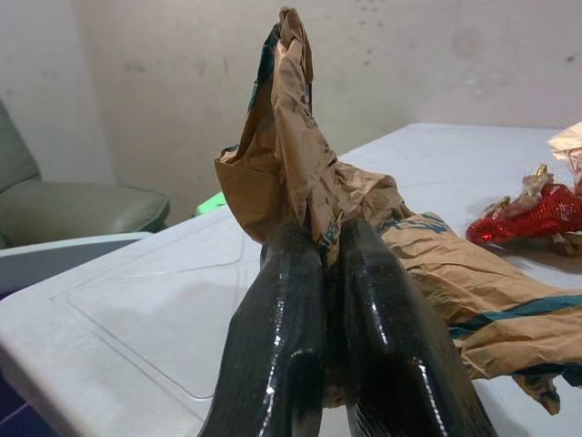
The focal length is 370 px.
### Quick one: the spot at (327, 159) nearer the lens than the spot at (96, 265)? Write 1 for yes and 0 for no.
1

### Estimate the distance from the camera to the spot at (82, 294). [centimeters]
23.6 centimetres

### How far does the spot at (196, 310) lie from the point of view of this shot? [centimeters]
21.5 centimetres

